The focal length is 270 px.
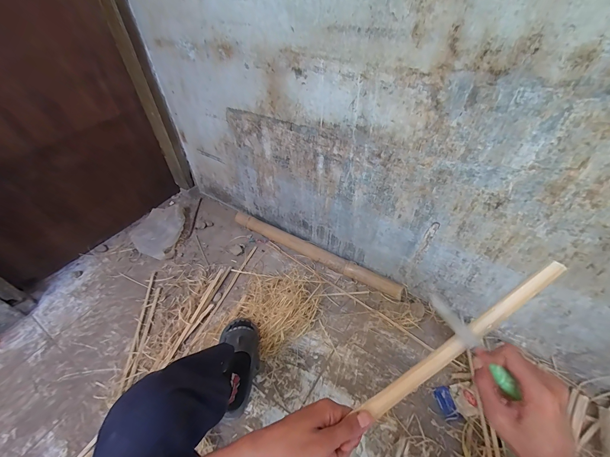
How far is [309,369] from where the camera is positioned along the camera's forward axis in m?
0.947

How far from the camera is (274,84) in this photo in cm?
88.0

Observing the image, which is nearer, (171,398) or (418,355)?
(171,398)

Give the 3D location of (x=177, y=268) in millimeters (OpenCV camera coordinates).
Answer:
(-600, 188, 1279)

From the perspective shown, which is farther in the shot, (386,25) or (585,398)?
(585,398)

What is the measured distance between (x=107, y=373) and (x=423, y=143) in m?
1.290

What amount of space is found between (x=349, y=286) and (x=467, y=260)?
1.541 ft

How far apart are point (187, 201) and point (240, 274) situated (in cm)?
71.1

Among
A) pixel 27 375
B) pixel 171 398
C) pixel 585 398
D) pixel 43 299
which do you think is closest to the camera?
pixel 171 398

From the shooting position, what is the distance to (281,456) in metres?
0.307

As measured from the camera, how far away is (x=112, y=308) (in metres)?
1.164

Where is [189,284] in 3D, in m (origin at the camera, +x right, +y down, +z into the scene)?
(-0.508, 0.249, 1.196)

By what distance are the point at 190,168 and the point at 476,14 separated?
1.433 m

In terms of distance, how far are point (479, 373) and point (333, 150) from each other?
733mm

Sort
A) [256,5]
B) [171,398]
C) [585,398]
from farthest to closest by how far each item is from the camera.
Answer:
[585,398] > [256,5] > [171,398]

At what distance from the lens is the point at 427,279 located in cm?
104.2

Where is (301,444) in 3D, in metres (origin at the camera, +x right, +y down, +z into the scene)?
(-0.004, 0.249, 0.314)

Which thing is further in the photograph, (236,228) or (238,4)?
(236,228)

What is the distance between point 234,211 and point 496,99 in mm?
1314

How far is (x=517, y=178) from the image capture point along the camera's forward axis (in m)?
0.654

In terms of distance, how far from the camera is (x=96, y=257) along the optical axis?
1.368 metres

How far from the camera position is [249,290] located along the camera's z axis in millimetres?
1141

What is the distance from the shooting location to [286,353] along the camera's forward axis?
977 mm
